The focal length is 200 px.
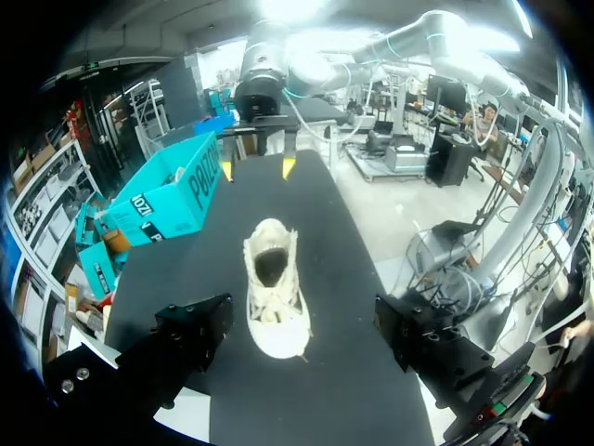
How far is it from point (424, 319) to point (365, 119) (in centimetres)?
325.5

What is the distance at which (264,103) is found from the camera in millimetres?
249

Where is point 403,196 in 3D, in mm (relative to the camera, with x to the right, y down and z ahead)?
(948, -307, 1666)

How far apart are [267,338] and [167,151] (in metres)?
0.81

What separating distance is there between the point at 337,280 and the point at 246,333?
0.19m

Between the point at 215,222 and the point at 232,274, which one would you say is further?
the point at 215,222

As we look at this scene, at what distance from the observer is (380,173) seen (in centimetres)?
180.5

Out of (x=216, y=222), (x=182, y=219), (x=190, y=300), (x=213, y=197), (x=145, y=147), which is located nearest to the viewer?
(x=190, y=300)

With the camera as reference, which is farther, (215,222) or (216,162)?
(216,162)

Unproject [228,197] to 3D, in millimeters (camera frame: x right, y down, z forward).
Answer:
(-228, -97, 569)

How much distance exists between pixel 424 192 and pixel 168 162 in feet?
6.88

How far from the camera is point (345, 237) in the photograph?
42.4 cm

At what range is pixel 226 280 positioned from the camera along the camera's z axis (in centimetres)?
36.9

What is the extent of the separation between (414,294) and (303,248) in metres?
0.85

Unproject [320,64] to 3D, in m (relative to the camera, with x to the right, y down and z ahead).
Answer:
(0.035, -0.327, 0.287)

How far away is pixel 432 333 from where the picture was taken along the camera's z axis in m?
0.05

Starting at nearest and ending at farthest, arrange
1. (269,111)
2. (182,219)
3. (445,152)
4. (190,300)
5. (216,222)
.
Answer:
(269,111) < (190,300) < (182,219) < (216,222) < (445,152)

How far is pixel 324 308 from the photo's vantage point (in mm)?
317

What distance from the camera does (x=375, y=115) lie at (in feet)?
9.08

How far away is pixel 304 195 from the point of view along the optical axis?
54.2 centimetres

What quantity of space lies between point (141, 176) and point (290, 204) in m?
0.57

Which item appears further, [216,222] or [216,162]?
[216,162]

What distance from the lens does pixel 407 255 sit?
1061 mm
